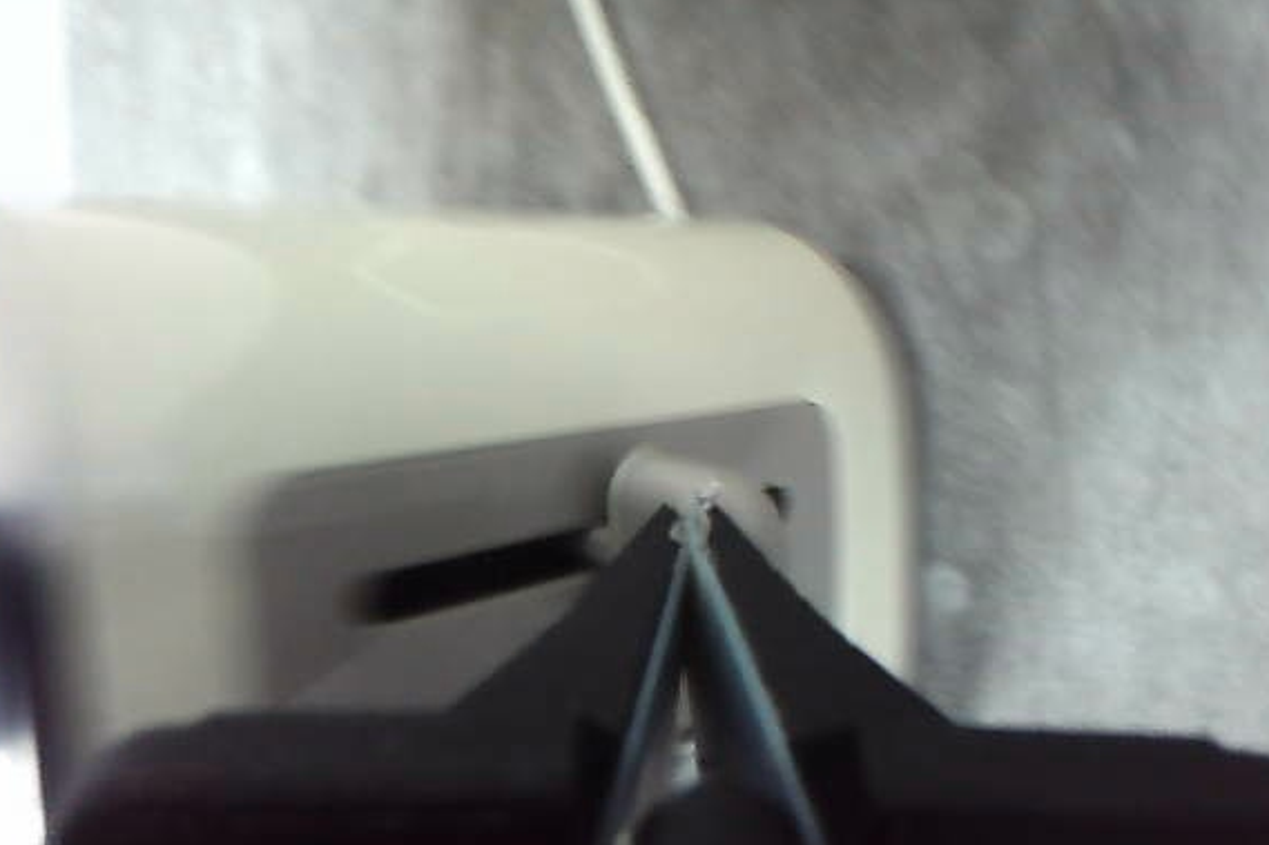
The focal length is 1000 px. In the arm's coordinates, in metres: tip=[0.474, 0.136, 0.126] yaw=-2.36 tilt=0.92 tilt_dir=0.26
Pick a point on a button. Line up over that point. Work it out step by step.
Button: pixel (641, 473)
Where the gripper would land: (1087, 476)
Offset right in the image ≈ -0.021 m
Offset up in the image ≈ 0.005 m
Image right, in the arm's axes = (cos(yaw), sin(yaw)) = (cos(-2.36), sin(-2.36)) = (-0.710, -0.704)
Image up, in the arm's axes = (-sin(yaw), cos(yaw)) = (0.704, -0.710)
Move = offset right · image right + offset up · image up = -0.021 · (-0.710, -0.704) + 0.005 · (0.704, -0.710) = (0.018, 0.011) m
Target = tip + move = (0.474, 0.136) + (0.018, 0.011) = (0.492, 0.147) m
Length of the move = √(0.018² + 0.011²) = 0.021 m
Lined up already (within 0.02 m)? 0.021 ≥ 0.02, so no
